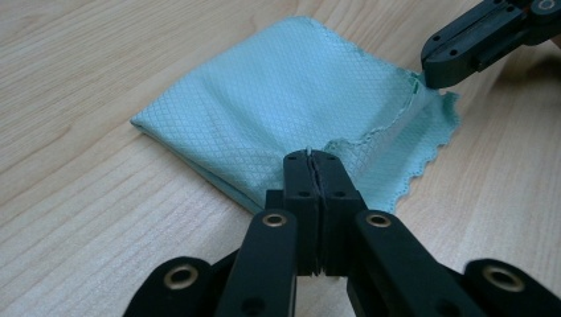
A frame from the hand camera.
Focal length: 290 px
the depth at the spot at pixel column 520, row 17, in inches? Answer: 4.7
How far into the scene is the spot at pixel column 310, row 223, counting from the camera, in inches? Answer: 3.0
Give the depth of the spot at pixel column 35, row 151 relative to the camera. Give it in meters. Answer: 0.130
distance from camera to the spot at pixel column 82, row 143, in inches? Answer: 5.3
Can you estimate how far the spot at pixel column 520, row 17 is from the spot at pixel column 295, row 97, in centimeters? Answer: 10.0
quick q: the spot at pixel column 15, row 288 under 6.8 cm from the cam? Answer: no
